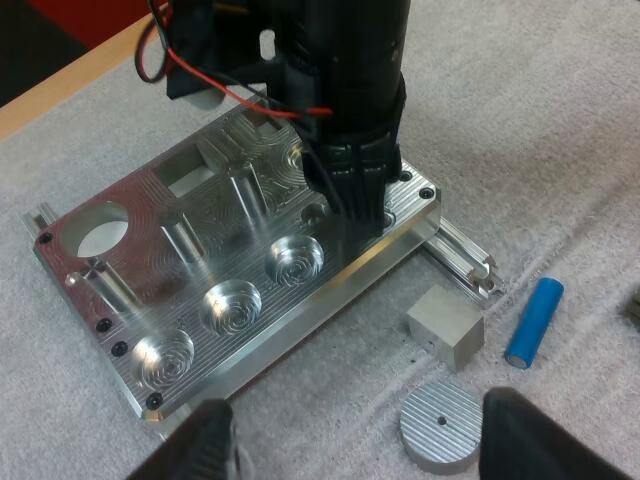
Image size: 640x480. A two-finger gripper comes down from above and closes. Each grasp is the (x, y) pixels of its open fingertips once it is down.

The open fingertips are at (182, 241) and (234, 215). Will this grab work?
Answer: No

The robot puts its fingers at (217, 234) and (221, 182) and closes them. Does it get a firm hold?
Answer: No

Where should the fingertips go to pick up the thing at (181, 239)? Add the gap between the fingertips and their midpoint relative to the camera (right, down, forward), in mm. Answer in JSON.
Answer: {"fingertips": [[160, 259], [212, 230]], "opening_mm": 39, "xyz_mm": [-97, -4, 408]}

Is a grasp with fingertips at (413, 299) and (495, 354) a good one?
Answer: Yes

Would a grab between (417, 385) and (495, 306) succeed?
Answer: Yes

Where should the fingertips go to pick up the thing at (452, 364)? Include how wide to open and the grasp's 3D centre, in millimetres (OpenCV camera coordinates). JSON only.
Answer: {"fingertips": [[389, 346], [499, 325]], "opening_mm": 76, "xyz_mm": [76, 58, 414]}

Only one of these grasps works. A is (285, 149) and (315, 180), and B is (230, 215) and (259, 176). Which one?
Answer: B

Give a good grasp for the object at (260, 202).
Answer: [[224, 199], [277, 195]]

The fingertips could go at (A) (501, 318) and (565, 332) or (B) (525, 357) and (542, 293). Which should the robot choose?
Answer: A

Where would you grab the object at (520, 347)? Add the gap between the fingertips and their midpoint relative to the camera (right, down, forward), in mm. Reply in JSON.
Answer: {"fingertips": [[505, 311], [563, 335]], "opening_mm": 40, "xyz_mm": [138, 50, 417]}

